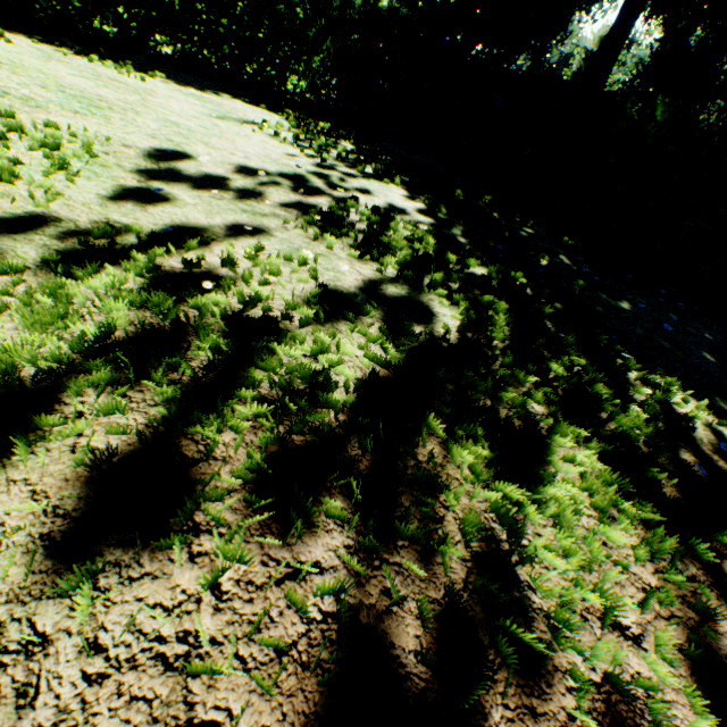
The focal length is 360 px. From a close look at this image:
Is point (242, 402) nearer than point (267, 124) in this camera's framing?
Yes

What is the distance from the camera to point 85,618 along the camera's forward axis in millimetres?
966

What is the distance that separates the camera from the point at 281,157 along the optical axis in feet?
14.9

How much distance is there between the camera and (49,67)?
4309 mm

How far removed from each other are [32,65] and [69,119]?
172 cm

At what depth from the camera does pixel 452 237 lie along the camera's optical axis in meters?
4.24

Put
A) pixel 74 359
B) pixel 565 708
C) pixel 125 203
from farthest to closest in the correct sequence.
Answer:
pixel 125 203 > pixel 74 359 > pixel 565 708

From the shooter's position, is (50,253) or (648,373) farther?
(648,373)

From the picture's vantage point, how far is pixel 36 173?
8.54 feet

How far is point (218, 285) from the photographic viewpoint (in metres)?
2.18

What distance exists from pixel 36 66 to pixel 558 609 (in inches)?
270

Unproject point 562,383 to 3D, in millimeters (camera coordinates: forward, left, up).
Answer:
(2375, -1303, -130)

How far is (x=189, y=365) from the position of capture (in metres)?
1.58

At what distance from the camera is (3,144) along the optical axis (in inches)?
107

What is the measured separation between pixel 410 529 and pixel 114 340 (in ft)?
4.87

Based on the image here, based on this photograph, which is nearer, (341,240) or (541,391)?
(541,391)

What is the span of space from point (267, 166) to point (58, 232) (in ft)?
8.16

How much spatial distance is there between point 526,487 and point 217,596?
4.34 feet

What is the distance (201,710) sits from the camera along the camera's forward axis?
91 centimetres

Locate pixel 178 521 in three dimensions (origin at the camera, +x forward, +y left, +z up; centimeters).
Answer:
(119, 60, -52)

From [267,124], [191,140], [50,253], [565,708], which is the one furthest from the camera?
[267,124]

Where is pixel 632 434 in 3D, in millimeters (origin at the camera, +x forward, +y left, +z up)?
(2164, -1599, -423)

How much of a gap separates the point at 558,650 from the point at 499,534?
1.29 feet
